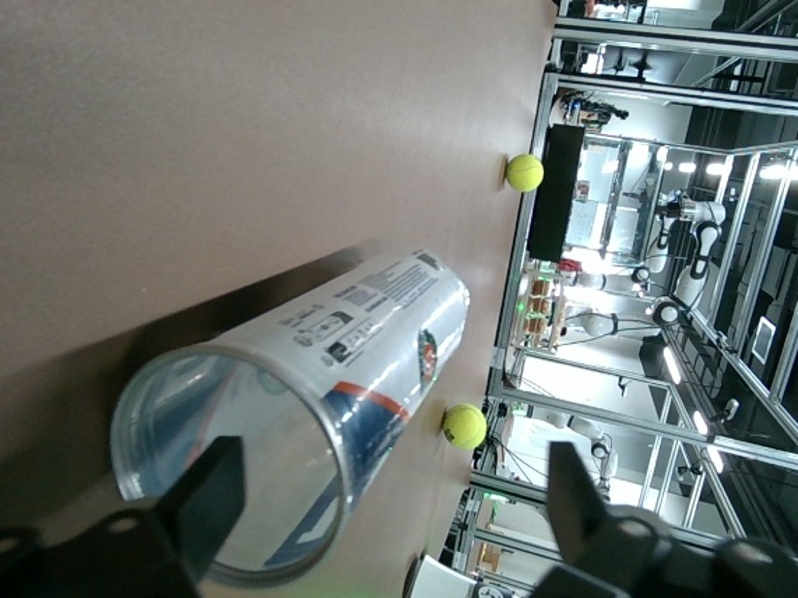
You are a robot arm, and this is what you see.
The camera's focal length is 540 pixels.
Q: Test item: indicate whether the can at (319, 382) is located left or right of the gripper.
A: left
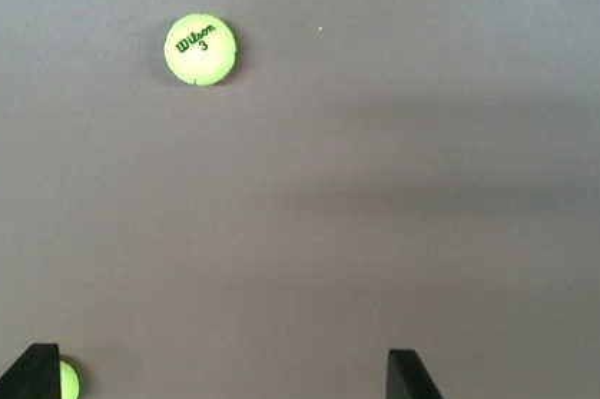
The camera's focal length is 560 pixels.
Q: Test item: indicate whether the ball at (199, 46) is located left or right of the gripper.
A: left
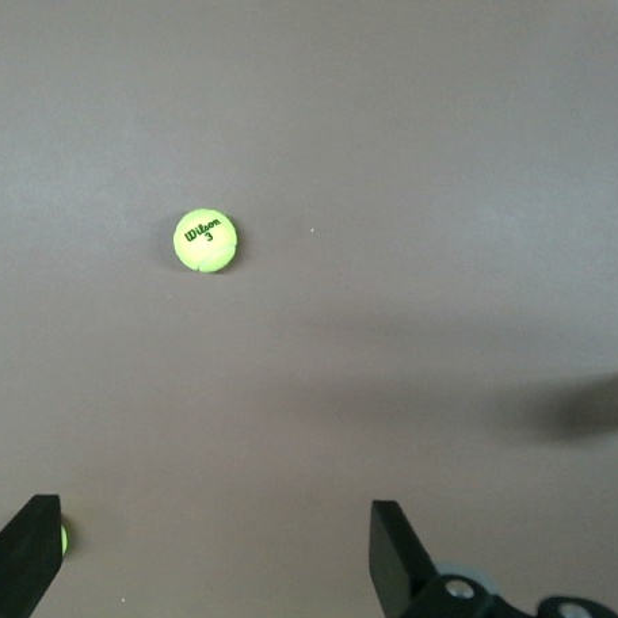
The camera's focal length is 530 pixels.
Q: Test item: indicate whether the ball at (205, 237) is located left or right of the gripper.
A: left
